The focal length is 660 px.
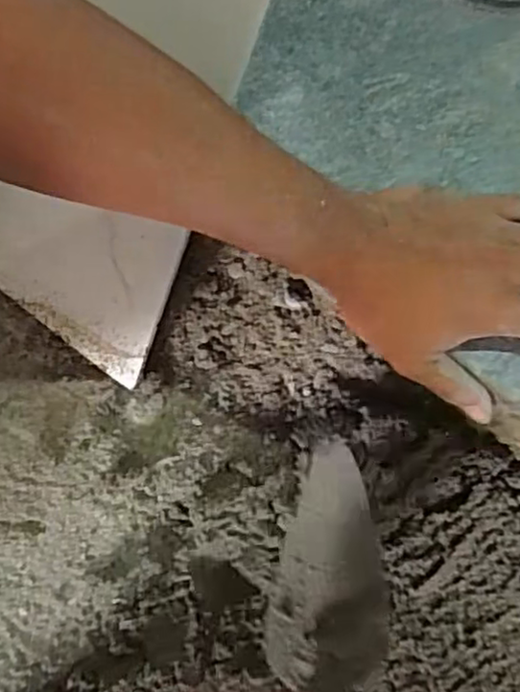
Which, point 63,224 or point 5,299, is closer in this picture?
point 63,224

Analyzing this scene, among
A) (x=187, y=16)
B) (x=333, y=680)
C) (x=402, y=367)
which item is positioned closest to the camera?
(x=187, y=16)

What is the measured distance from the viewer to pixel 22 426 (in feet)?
1.824

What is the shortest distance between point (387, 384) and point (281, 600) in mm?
180

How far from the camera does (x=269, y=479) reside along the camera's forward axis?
53.6 cm

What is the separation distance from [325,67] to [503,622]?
0.419m

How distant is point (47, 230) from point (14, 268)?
0.070m

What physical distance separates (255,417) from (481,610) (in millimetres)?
217

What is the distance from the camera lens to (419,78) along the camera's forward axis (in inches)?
15.38

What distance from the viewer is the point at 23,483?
21.64 inches

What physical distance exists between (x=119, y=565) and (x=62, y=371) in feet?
0.528

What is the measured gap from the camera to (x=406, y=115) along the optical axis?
1.268ft

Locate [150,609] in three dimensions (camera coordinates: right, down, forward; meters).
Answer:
(-0.083, 0.194, 0.533)

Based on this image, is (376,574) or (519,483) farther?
(519,483)

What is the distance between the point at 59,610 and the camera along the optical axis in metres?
0.543

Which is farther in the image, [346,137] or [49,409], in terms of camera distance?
[49,409]

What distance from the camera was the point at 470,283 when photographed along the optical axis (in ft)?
1.073

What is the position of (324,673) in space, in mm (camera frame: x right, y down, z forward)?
(41, 204, 458)

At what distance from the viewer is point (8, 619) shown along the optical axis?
1.779 ft

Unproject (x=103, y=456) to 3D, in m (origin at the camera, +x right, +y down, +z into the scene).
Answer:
(-0.128, 0.087, 0.555)

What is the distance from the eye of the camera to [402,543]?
527 millimetres

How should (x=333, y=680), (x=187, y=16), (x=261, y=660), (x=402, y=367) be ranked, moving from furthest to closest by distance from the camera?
(x=261, y=660) → (x=333, y=680) → (x=402, y=367) → (x=187, y=16)

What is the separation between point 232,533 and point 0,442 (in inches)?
7.96
